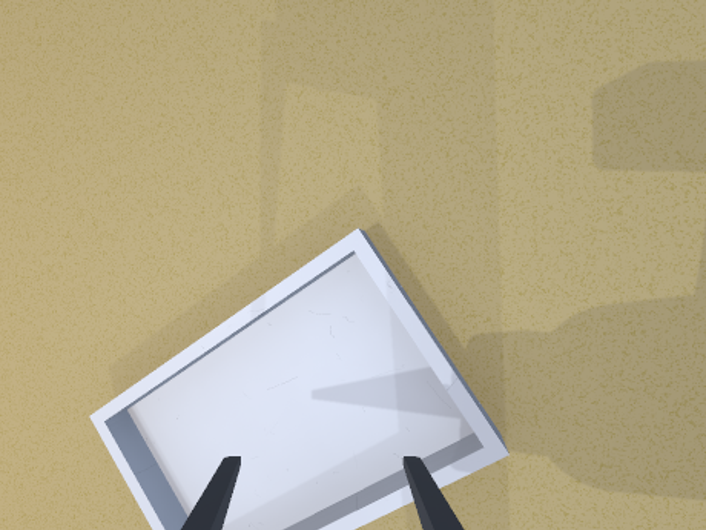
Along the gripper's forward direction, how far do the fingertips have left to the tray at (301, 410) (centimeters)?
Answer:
5.5 cm
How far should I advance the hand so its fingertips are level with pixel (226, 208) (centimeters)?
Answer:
7.7 cm
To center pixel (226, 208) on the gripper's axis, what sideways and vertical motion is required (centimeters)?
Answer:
left: 5.4 cm, then up: 10.4 cm
